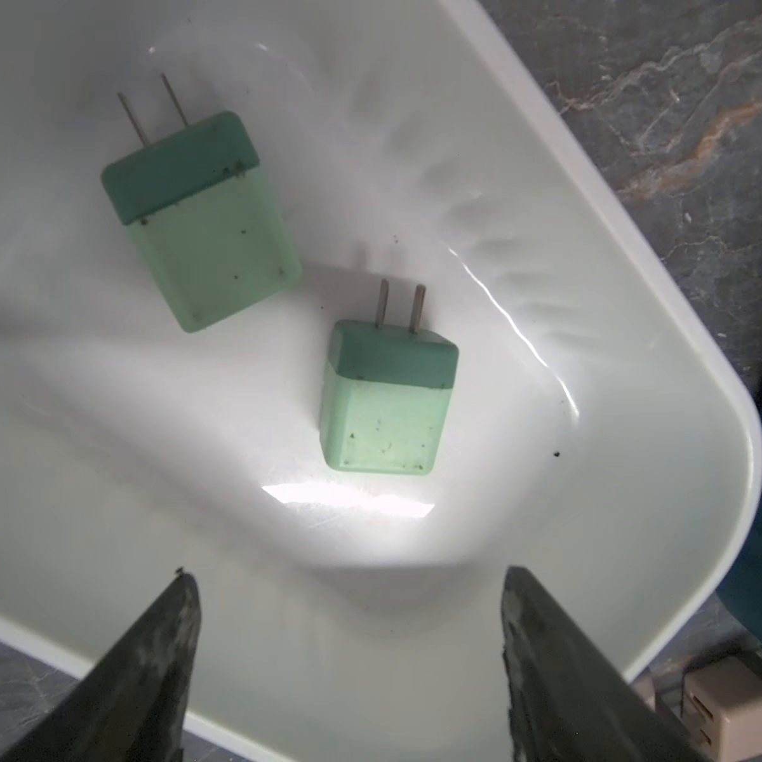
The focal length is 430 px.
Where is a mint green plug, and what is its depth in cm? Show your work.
Location: (188, 192)
Edges: (130, 235), (263, 171)
Size in the image = sqrt((263 - 130)^2 + (235 - 171)^2) = 148 px
True size ≈ 4.0 cm
Depth = focal length * true size / size in the image = 430 * 4.0 / 148 = 11.6 cm
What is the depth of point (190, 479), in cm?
16.1
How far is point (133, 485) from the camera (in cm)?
15.1
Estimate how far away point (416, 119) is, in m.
0.126
